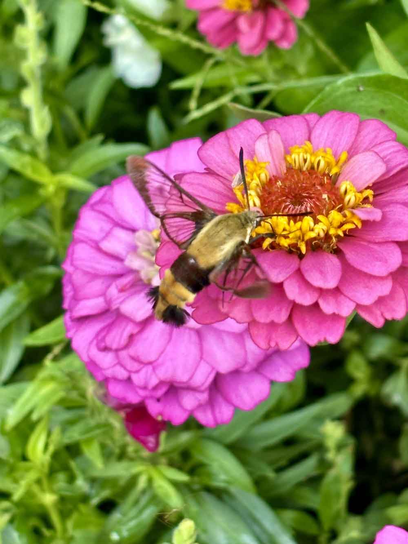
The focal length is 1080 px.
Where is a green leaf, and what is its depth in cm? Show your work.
Location: (294, 422)
Edges: (240, 445), (351, 397)
Size in the image = sqrt((351 - 240)^2 + (445 - 397)^2) = 121 px
Actual size ≈ 4.0 cm
Distance from the camera = focal length * actual size / size in the image = 1080 * 4.0 / 121 = 35.7 cm
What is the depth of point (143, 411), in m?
0.306
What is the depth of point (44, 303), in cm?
40.6
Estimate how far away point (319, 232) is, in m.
0.266
